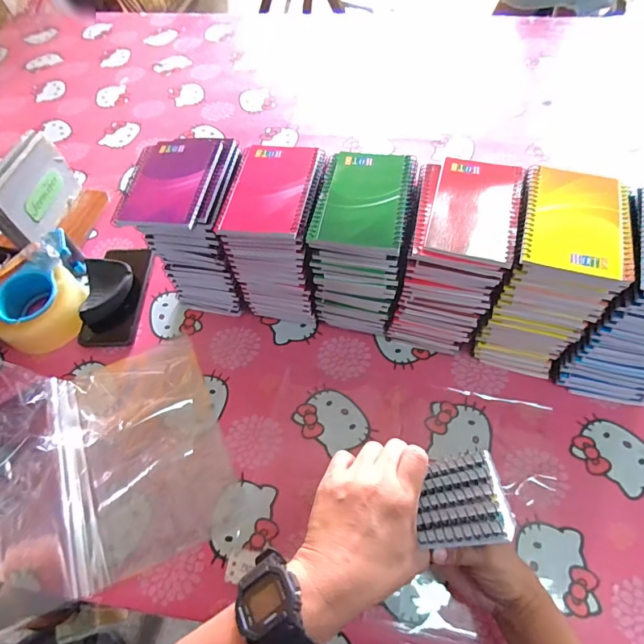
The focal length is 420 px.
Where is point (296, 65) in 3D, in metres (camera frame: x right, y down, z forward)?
(-0.058, -0.577, 0.939)

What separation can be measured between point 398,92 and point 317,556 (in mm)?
867

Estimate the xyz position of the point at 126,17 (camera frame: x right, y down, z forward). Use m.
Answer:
(-0.495, -0.772, 1.063)

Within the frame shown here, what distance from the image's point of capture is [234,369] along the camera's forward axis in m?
0.548

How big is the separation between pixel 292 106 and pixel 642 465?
0.813m

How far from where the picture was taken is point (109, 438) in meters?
0.511

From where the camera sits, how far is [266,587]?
265 millimetres

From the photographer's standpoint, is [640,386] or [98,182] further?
[98,182]

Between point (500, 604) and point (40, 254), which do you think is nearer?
point (500, 604)

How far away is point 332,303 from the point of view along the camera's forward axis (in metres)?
0.516

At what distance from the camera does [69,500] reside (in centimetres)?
47.4

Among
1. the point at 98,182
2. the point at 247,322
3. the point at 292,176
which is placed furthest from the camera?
the point at 98,182

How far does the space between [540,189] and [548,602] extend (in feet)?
1.203

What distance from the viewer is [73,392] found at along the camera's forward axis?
0.535 metres

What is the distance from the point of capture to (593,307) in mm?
399

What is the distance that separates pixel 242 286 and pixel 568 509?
1.454 feet

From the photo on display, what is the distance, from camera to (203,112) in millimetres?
841

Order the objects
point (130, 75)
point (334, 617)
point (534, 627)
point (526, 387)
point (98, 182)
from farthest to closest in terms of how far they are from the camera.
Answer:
point (130, 75)
point (98, 182)
point (526, 387)
point (534, 627)
point (334, 617)

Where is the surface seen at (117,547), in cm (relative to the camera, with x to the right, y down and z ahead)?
(-22.1, 24.4, 45.2)

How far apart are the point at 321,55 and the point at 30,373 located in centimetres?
89.7

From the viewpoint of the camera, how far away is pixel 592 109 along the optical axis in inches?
29.78

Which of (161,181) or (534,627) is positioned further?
(161,181)

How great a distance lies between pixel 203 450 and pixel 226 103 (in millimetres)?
694
